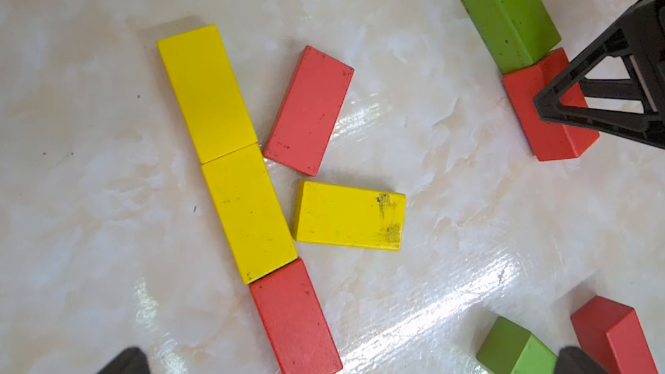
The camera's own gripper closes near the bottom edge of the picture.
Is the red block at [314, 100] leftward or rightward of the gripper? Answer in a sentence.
With the gripper as reference, the red block at [314, 100] sits to the left.
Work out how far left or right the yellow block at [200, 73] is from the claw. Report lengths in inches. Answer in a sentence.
The TCP must translate sideways to align with the yellow block at [200, 73], by 3.0 inches to the left.
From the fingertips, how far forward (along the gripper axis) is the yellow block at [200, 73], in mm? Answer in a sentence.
The fingertips would draw even with the yellow block at [200, 73] after a forward move of 137 millimetres.
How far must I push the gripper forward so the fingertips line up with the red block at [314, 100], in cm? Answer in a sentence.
Counting only the direction the gripper points, the red block at [314, 100] is ahead of the jaw tips by 14.8 centimetres.
